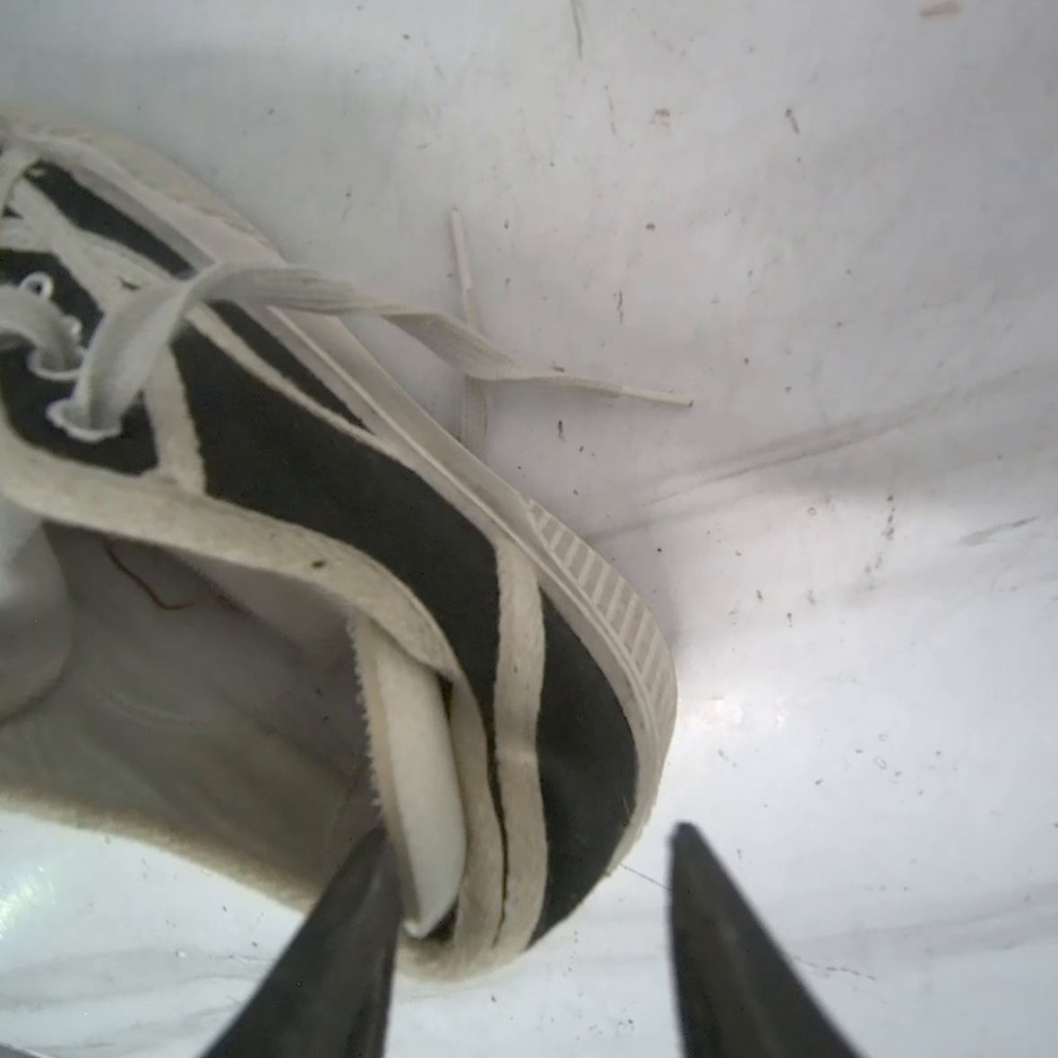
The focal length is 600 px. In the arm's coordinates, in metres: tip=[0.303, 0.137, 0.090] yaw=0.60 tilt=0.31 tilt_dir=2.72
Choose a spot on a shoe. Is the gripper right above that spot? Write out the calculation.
Shoe: pixel (185, 500)
Going straight down, the gripper lands at: (576, 655)
Gap right in the image ≈ -0.045 m
Gap up in the image ≈ 0.054 m
Image right, in the arm's axes = (cos(yaw), sin(yaw)) = (cos(0.60), sin(0.60)) = (0.825, 0.565)
Image up, in the arm's axes = (-sin(yaw), cos(yaw)) = (-0.565, 0.825)
Move = gap right × image right + gap up × image up = -0.045 × (0.825, 0.565) + 0.054 × (-0.565, 0.825) = (-0.068, 0.019) m
Target = tip + move = (0.303, 0.137) + (-0.068, 0.019) = (0.235, 0.156) m
Length of the move = √((-0.068)² + 0.019²) = 0.071 m
Lined up (within 0.02 m)? 0.071 ≥ 0.02, so no
